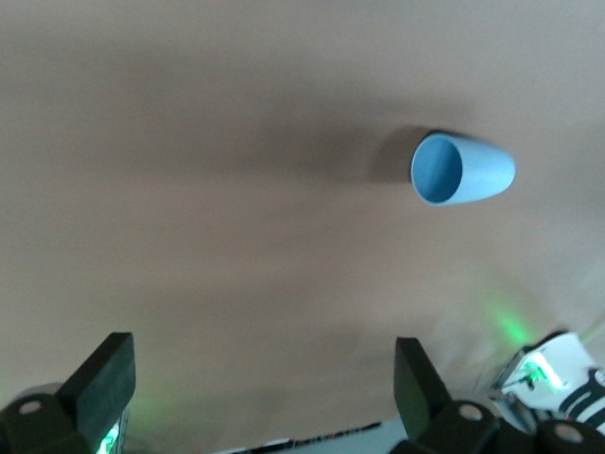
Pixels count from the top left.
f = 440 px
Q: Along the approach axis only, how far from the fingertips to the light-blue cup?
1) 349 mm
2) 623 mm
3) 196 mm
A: 1
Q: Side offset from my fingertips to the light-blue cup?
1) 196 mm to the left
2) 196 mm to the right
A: 2
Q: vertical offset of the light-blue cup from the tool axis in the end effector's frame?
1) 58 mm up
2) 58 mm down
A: 1
